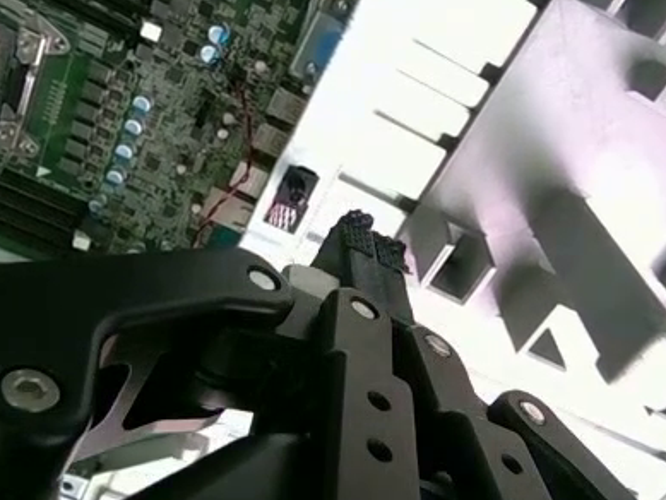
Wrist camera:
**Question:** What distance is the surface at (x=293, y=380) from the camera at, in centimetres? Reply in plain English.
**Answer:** The surface at (x=293, y=380) sits 10.9 cm from the camera.

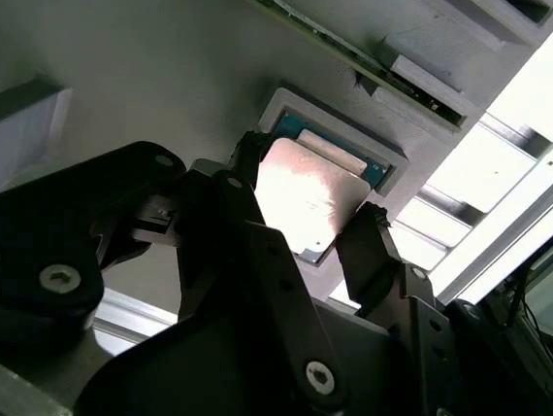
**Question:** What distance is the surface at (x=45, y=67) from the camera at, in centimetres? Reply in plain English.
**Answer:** The surface at (x=45, y=67) sits 14.2 cm from the camera.

